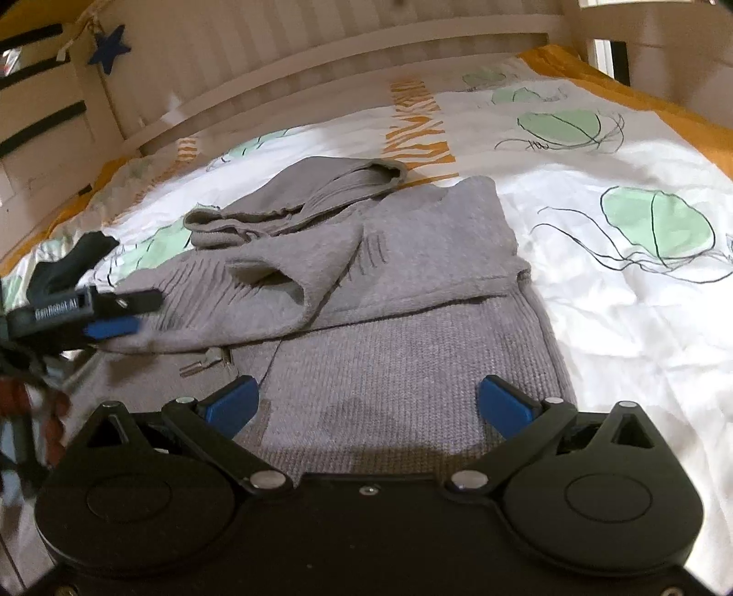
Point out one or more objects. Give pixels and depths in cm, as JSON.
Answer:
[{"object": "bed", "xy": [619, 298], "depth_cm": 15.7}, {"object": "headboard", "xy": [321, 60], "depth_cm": 93.0}, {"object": "hoodie", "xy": [390, 294], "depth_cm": 21.0}]

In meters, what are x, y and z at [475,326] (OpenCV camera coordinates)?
(0.054, 0.013, 0.171)

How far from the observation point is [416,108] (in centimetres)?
64.7

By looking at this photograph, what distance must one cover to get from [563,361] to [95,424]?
17.4cm

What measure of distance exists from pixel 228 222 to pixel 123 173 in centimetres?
114.2

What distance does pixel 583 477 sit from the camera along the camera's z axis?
5.0 centimetres

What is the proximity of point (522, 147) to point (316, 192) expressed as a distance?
0.25 m

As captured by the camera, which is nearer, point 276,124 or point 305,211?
point 305,211

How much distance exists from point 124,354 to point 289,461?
0.22m

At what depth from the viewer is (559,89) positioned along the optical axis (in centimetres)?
52.0

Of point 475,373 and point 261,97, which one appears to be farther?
point 261,97

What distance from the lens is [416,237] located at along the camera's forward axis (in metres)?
0.25

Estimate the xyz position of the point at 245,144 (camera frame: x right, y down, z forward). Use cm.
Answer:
(-34.6, -43.3, 83.0)

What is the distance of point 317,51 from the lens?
910 mm

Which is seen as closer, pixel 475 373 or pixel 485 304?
pixel 475 373

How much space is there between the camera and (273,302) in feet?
0.79

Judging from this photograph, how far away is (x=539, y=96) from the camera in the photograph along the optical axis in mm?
533

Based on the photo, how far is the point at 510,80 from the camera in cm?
68.0
